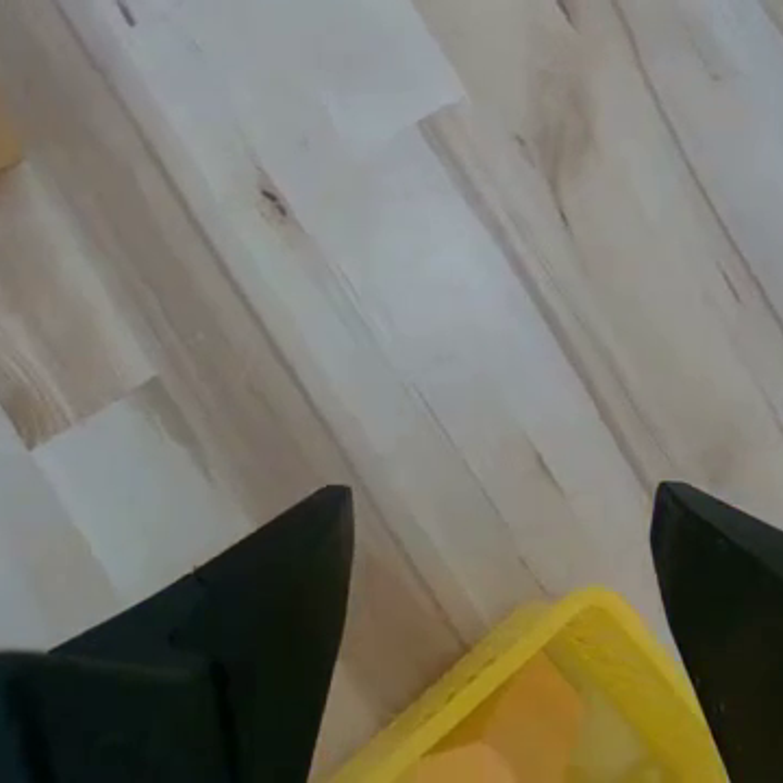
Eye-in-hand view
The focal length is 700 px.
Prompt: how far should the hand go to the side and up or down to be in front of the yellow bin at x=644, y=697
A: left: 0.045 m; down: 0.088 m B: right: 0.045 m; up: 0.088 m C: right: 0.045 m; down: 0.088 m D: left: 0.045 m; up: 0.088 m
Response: C: right: 0.045 m; down: 0.088 m

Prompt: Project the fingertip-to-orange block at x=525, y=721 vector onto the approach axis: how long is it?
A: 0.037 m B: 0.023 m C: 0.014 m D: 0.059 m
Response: D: 0.059 m

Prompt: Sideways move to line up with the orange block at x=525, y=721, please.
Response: right: 0.013 m

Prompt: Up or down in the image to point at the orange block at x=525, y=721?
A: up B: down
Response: B: down

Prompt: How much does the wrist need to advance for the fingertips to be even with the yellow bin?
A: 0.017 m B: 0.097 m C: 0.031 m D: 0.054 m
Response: D: 0.054 m

